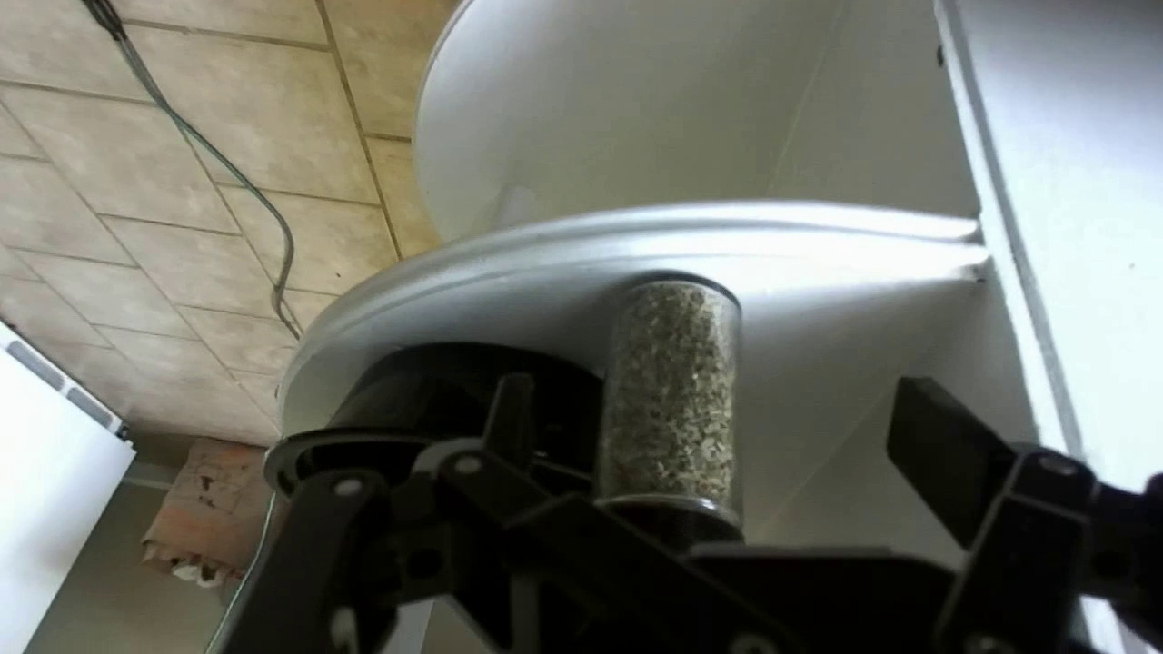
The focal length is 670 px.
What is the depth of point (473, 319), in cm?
25.0
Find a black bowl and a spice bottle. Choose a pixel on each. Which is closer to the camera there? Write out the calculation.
Black bowl: pixel (427, 391), depth ≈ 23.8 cm
Spice bottle: pixel (671, 391), depth ≈ 18.7 cm
Depths: 18.7 < 23.8
Closer to the camera: spice bottle
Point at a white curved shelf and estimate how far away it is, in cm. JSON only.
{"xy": [845, 240], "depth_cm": 19.9}
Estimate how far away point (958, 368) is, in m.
0.206
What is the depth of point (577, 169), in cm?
54.6
